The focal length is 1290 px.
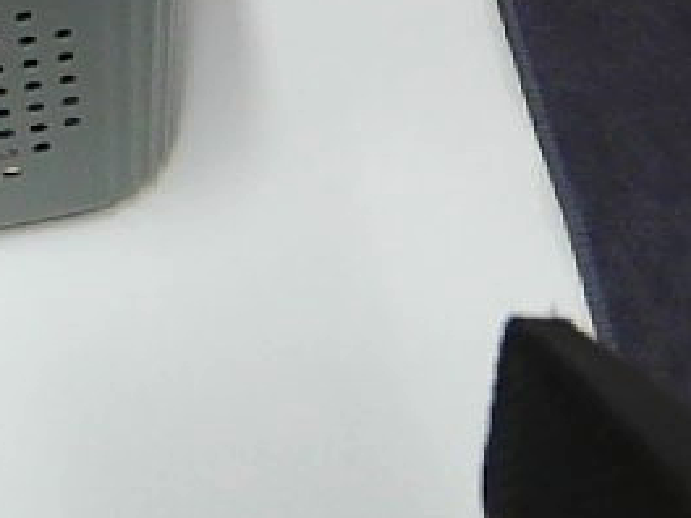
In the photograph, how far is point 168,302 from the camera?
426 mm

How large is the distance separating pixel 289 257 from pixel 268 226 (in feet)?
0.05

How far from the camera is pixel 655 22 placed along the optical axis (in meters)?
0.51

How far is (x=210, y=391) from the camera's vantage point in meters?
0.41

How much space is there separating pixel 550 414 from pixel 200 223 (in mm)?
339

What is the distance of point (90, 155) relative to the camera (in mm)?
408

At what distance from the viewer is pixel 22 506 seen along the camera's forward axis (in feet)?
1.26

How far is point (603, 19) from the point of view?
0.51m

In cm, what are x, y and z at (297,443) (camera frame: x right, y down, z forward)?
(-1.5, 5.5, 40.3)

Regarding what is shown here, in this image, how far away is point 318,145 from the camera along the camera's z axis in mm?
465

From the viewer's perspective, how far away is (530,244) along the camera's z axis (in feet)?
1.48

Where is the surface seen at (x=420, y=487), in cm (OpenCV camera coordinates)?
(2.0, 6.6, 39.9)

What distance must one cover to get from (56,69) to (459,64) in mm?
180

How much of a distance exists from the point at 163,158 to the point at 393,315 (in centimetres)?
9.6

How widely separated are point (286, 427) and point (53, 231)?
0.341 ft

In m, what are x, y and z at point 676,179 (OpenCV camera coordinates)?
(0.112, -0.029, 0.468)

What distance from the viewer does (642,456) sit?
0.10 metres

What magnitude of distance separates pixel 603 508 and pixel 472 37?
0.41 metres
